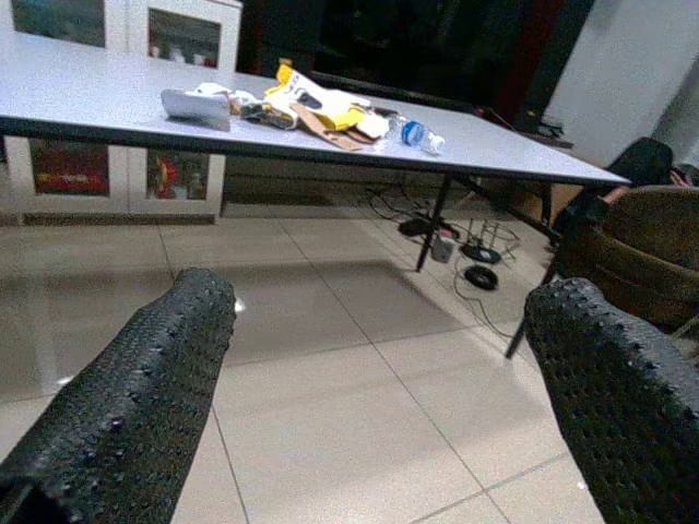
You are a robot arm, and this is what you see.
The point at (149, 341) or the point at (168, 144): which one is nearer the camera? The point at (149, 341) is nearer the lens.
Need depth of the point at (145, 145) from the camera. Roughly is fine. Somewhere near 25 inches.
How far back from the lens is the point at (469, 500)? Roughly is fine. The camera is 40 inches from the point at (469, 500).
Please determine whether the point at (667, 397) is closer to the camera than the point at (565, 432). Yes
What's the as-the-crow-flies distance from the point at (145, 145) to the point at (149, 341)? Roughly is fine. Looks like 26 inches.
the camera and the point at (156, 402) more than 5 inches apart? No
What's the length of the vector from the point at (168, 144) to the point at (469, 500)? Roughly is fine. Close to 39 inches.
